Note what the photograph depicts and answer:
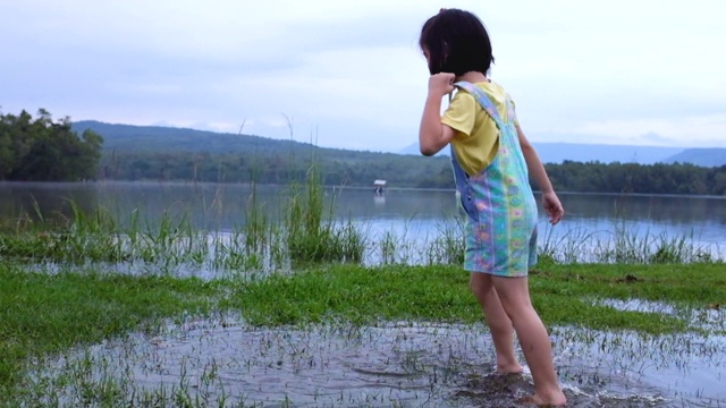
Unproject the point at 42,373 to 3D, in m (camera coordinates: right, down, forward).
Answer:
(-1.39, 0.74, 3.29)

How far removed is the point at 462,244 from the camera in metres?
9.69

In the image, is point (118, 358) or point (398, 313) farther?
point (398, 313)

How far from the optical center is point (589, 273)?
7.85 metres

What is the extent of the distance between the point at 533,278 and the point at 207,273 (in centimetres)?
313

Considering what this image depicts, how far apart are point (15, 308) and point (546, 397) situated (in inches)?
130

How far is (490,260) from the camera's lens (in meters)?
3.01

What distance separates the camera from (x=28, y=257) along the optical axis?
8.02 metres

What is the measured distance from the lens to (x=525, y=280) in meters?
3.06

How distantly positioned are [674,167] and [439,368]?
96.2 ft

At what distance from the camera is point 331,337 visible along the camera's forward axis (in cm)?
425

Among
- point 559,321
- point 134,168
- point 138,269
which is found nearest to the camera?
point 559,321

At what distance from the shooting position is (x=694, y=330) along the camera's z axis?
4797 mm

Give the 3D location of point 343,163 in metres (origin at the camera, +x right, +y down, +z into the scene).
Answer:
(-0.76, -1.53, 28.95)

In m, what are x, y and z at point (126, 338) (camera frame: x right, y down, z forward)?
(-1.27, 0.72, 4.08)

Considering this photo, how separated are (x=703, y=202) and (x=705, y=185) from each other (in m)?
0.77

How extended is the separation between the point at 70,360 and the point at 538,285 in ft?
13.7

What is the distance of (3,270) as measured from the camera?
256 inches

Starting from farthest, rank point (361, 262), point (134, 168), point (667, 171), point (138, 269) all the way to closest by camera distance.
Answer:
point (667, 171) → point (134, 168) → point (361, 262) → point (138, 269)

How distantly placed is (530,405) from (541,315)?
83.0 inches

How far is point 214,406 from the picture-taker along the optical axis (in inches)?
114

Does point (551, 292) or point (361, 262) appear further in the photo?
point (361, 262)

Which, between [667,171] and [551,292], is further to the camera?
[667,171]
